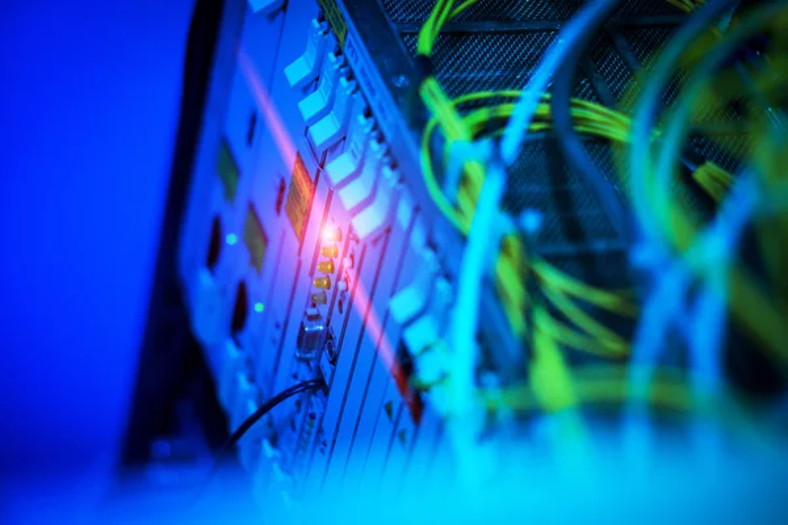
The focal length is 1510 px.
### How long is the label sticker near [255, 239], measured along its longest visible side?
0.039 m.

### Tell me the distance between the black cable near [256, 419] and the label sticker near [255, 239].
0.111 m.

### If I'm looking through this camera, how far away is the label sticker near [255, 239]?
0.876 m.

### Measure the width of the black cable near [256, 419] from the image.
0.005 m.

